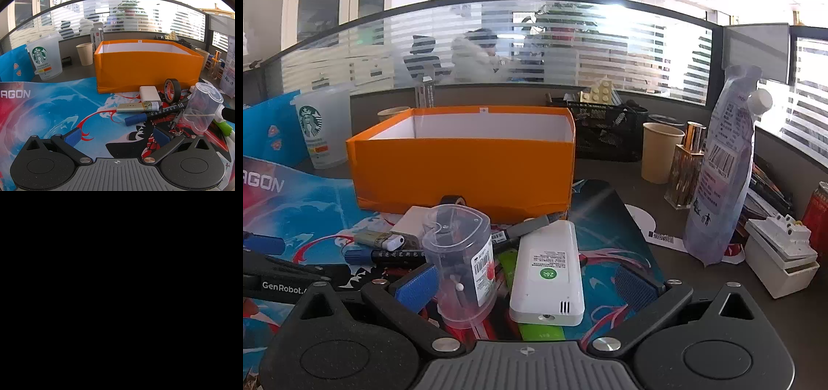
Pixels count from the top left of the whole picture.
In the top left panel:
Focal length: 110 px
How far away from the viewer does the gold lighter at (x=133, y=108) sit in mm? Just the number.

208

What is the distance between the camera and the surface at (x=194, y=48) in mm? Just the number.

442

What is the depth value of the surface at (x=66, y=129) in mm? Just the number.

193

